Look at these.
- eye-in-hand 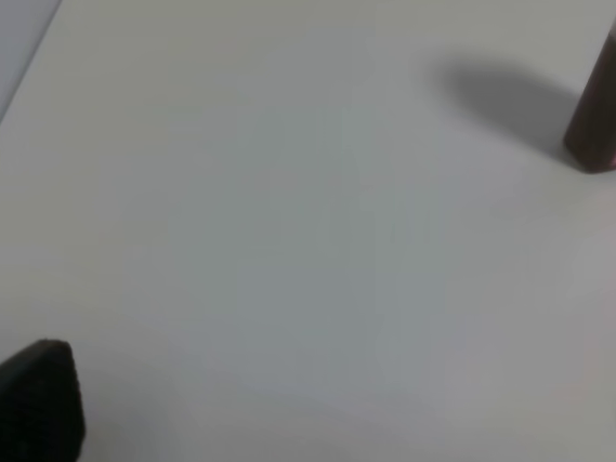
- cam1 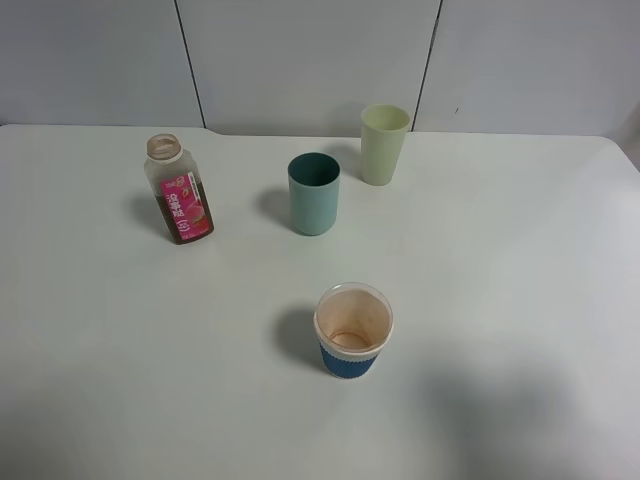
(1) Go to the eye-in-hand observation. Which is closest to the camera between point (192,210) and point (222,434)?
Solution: point (222,434)
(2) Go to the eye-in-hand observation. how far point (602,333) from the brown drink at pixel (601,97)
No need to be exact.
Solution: 11 cm
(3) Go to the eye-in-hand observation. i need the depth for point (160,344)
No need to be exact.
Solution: 30 cm
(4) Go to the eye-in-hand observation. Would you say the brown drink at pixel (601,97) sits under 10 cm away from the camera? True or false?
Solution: false
